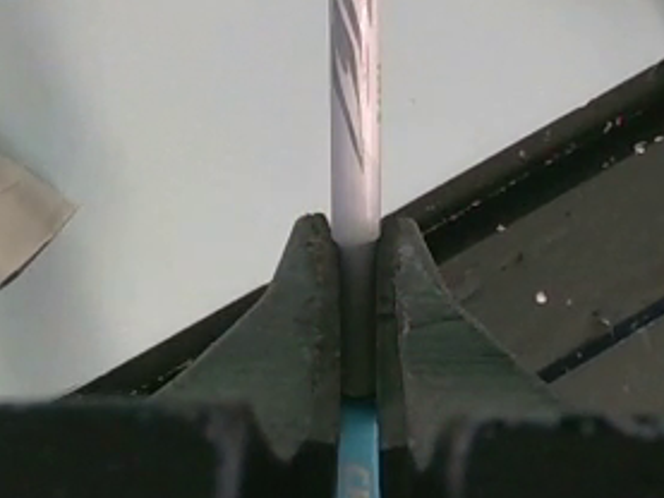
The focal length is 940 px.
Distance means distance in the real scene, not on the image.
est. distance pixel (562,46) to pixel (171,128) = 128 mm.
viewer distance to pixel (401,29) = 284 mm.
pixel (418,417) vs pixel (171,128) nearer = Pixel (418,417).
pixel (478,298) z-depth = 317 mm.
